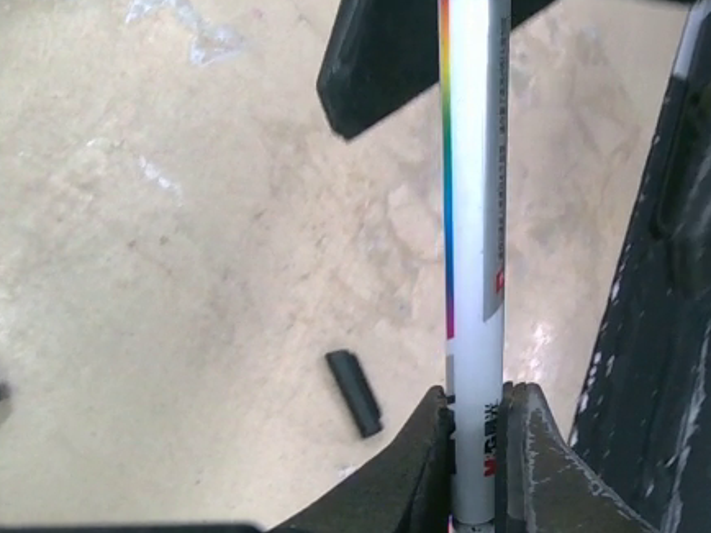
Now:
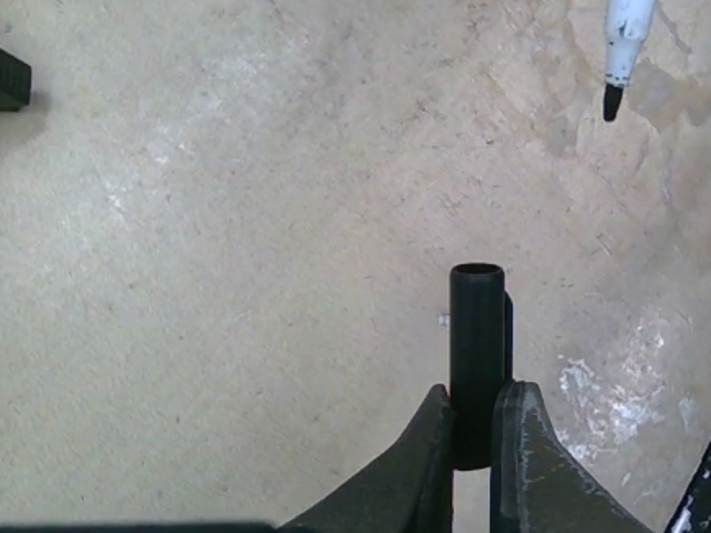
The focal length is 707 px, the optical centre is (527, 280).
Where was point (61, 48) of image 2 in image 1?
[8, 345]
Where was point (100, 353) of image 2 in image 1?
out of view
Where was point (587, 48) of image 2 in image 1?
[407, 237]
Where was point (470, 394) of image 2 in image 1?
moved
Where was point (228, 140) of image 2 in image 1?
[154, 382]
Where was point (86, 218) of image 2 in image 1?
[60, 472]
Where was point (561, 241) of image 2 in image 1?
[415, 391]
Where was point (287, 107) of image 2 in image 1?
[193, 345]
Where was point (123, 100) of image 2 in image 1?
[66, 373]
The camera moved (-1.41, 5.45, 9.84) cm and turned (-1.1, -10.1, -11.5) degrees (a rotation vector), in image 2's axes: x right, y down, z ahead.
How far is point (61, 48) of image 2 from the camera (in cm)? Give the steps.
Same point in image 1: (8, 345)
Lens distortion: too large to triangulate
Depth ≈ 21.2 cm
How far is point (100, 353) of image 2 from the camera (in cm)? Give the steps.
Same point in image 1: out of view, so can't triangulate
Depth ≈ 19.4 cm
